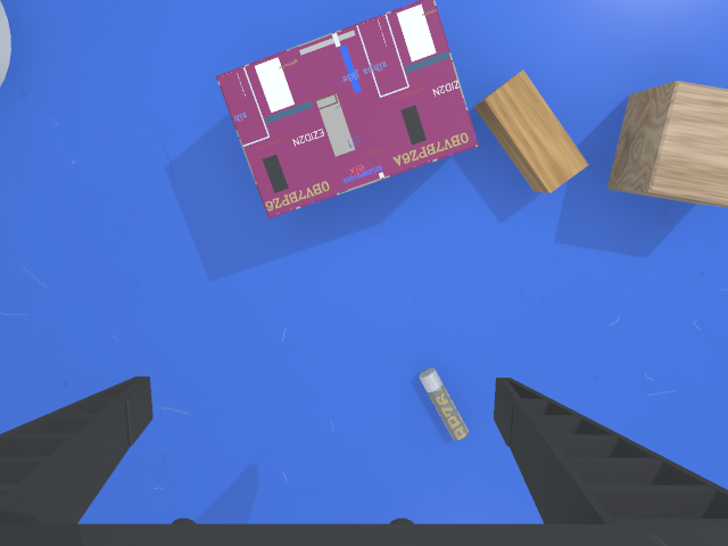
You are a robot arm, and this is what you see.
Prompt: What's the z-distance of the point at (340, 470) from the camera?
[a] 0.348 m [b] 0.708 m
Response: a

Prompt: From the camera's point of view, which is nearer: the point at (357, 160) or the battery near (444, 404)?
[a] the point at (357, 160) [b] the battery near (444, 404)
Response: a

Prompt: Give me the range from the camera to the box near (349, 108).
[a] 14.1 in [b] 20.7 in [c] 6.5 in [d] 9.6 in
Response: d

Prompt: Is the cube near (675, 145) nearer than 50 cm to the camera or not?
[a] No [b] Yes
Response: b

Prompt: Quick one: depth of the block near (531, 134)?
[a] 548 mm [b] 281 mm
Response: b

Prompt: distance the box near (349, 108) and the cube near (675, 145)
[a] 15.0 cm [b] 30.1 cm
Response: a

